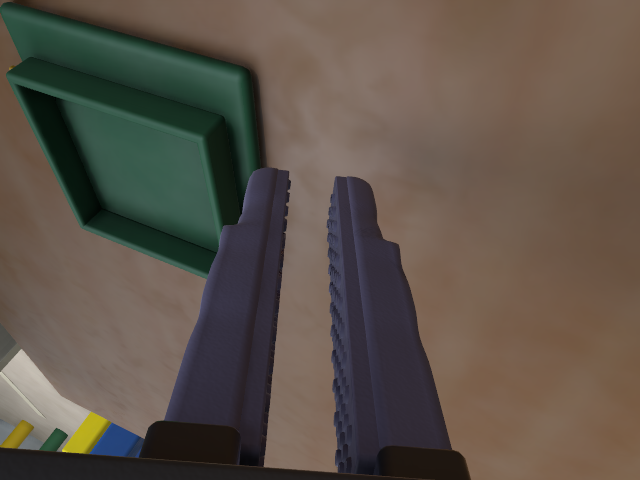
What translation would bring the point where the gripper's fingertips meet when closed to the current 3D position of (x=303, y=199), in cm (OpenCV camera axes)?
(-0.4, -0.5, 7.8)

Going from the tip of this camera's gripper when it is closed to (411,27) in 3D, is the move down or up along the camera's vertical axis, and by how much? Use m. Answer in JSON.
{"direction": "up", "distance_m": 0.051}

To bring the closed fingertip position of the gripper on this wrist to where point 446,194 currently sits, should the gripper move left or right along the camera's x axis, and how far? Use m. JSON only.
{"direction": "right", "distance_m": 0.050}

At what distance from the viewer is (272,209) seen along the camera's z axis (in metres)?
0.139

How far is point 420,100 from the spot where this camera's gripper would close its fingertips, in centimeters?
5.2

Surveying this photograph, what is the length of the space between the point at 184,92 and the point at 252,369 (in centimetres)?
15.6

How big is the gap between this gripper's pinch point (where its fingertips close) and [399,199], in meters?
0.063

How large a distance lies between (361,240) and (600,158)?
0.090m

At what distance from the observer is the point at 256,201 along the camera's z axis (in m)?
0.142

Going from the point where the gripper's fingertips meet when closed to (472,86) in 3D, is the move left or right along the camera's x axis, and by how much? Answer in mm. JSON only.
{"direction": "right", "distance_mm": 50}

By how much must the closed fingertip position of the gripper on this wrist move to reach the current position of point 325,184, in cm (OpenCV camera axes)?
(0.6, -1.1, 6.5)

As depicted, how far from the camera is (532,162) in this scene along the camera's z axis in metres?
0.181

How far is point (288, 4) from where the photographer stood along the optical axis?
0.179 m

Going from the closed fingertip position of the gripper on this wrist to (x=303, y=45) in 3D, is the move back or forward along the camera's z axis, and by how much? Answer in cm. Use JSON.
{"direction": "forward", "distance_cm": 2.0}

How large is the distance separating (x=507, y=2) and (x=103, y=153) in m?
0.202

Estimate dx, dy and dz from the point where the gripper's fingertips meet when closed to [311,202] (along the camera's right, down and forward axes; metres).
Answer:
(-0.001, -0.004, 0.077)

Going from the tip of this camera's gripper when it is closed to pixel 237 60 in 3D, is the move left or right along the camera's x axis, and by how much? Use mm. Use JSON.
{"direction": "left", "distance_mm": 27}

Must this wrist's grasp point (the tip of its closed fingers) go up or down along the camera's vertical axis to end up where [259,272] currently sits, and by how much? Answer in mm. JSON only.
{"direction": "down", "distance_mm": 19}

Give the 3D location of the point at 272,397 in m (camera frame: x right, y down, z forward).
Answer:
(-0.037, 0.123, 0.435)

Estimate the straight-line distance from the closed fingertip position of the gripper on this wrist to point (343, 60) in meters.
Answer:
0.051
